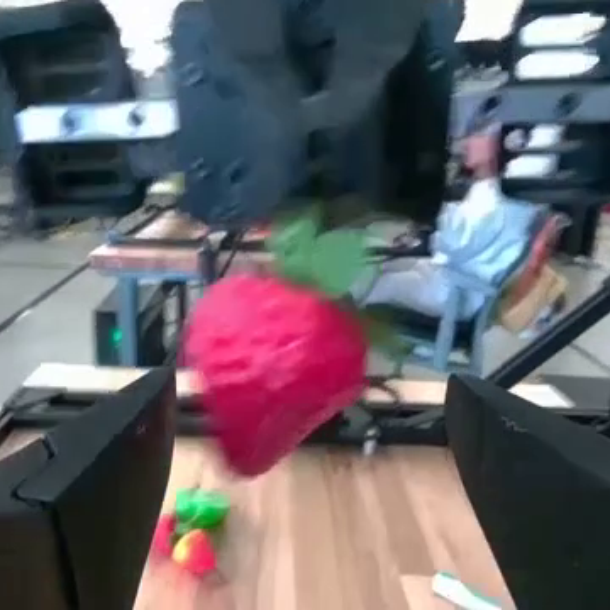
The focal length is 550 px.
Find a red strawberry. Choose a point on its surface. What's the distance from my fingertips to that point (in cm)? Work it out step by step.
Where the fingertips would meet: pixel (311, 405), depth ≈ 11.0 cm
Red strawberry: pixel (275, 348), depth ≈ 8.7 cm
Ahead = object depth - fingertip depth = 8.7 - 11.0 = -2.3 cm
Right of the fingertips ≈ -0.8 cm
Down from the fingertips ≈ -1.3 cm
Distance = √(ahead² + right² + down²) = √((-2.3)² + (-0.8)² + (-1.3)²) = 2.8 cm
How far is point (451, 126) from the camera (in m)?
0.140
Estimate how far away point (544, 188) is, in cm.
16.6
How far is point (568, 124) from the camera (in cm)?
16.0
